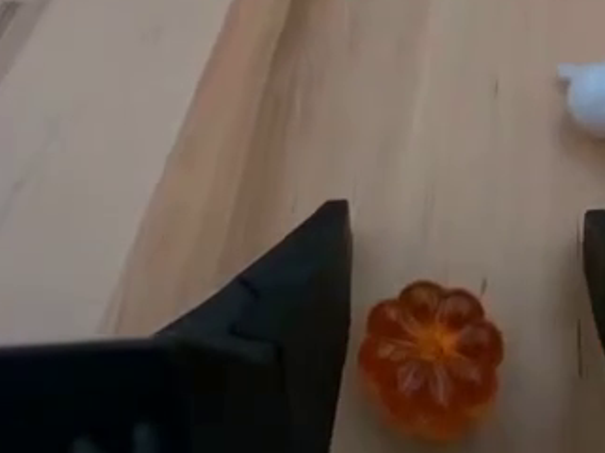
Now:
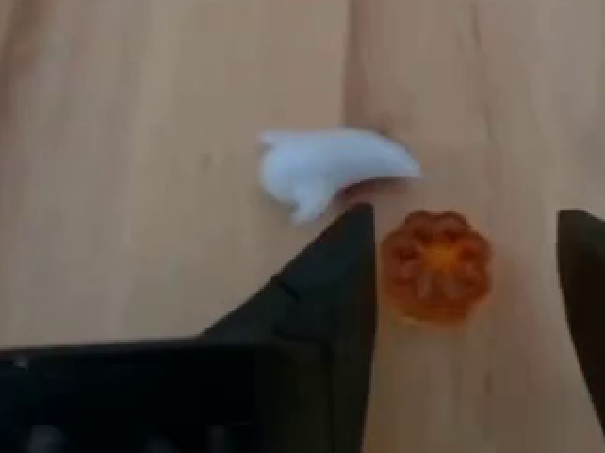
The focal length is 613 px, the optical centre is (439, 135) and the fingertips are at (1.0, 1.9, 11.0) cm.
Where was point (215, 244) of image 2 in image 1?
[510, 168]
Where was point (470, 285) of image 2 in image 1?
out of view
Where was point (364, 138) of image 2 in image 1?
out of view
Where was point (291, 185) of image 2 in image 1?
out of view
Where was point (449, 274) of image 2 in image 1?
out of view
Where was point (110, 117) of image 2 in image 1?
[401, 39]
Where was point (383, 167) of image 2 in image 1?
out of view
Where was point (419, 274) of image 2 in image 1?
out of view
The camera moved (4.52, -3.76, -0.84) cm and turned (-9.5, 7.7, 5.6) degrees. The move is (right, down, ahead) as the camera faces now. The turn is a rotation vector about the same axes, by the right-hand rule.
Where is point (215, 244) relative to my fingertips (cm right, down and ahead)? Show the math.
Same point in image 1: (510, 168)
Lens distortion: small
With the camera's turn undone = (510, 168) rotated by (9.5, -7.7, -5.6) degrees = (425, 63)
Parallax in x = 425 − 215 = 210 px
Pixels from centre = 425 − 439 = -14 px
Depth = (focal length × move right − pixels from centre × move ahead) / parallax = (613 × 4.52 − (-14) × (-0.84)) / 210 = (2770.76 − 11.76) / 210 = 2759 / 210 = 13.1 cm
Right of the camera = (x − centre x) × depth / focal length = (215 − 439) × 13.1 / 613 = -4.8 cm
Down from the camera = (y − centre y) × depth / focal length = (244 − 135) × 13.1 / 613 = 2.3 cm
Offset = (right, down, depth) − fingertips = (-4.8, 2.3, 13.1) − (1.0, 1.9, 11.0) = (-5.8, 0.4, 2.1) cm
Would closing now pinch that exact spot? no
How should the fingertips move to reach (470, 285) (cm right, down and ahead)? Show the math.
Same point in image 1: out of view, so can't triangulate
Depth ≈ 12.6 cm
Right of the camera = (x − centre x) × depth / focal length = (470 − 439) × 12.6 / 613 = 0.6 cm
Down from the camera = (y − centre y) × depth / focal length = (285 − 135) × 12.6 / 613 = 3.1 cm
Offset = (right, down, depth) − fingertips = (0.6, 3.1, 12.6) − (1.0, 1.9, 11.0) = (-0.4, 1.2, 1.6) cm
Would closing now pinch that exact spot? maybe
